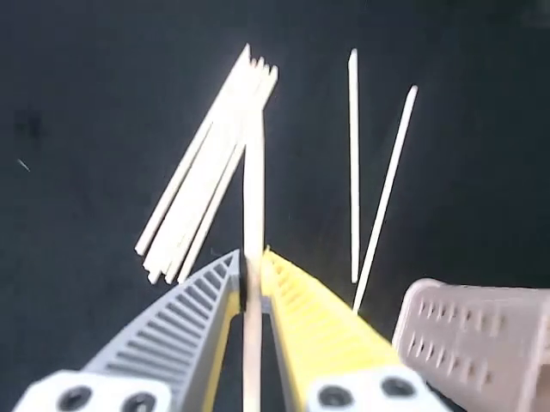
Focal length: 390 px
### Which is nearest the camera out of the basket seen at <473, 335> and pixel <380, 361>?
pixel <380, 361>

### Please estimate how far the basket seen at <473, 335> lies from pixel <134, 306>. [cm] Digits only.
23.8

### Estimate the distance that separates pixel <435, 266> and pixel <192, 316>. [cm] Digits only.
27.0

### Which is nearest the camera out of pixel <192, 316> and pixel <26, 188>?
pixel <192, 316>

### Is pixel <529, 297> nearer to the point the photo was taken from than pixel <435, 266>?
Yes

